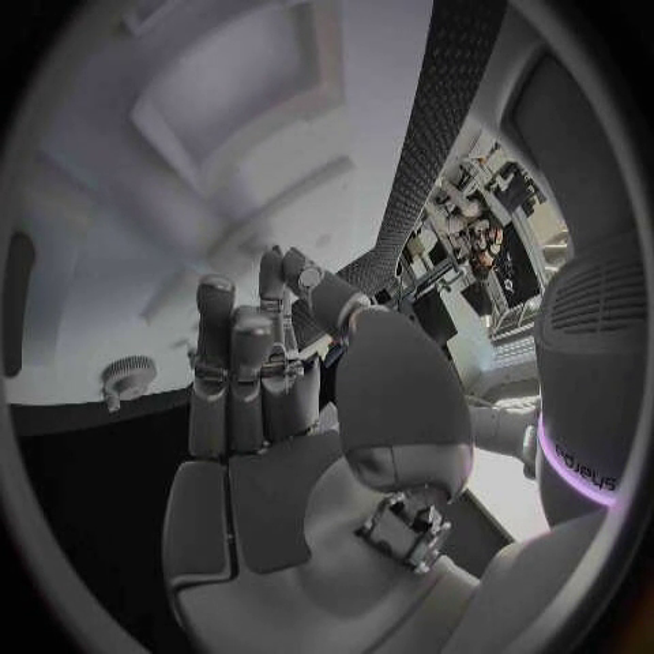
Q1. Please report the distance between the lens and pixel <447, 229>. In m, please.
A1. about 2.038 meters

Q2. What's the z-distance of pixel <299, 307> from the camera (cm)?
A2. about 30.6 centimeters

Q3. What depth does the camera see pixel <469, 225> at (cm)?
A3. about 173.2 centimeters

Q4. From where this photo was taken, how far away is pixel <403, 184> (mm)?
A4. about 168 millimeters

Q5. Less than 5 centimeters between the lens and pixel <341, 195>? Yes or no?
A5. no

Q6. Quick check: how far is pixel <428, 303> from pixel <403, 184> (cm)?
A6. about 114.9 centimeters

